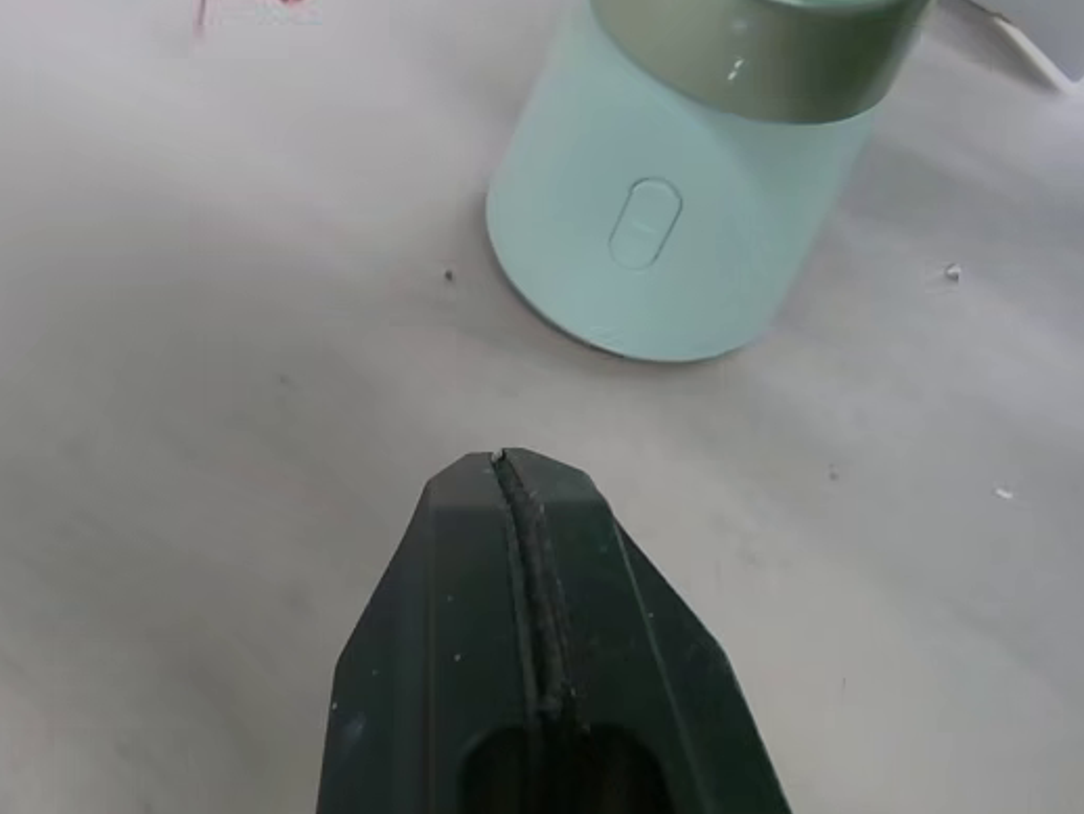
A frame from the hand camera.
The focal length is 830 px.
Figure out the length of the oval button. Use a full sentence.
The physical length of the oval button comes to roughly 0.019 m.
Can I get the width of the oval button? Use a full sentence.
Measured across, the oval button comes to 0.011 m.
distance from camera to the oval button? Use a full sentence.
Seen from the camera, the oval button lies at a depth of 0.171 m.
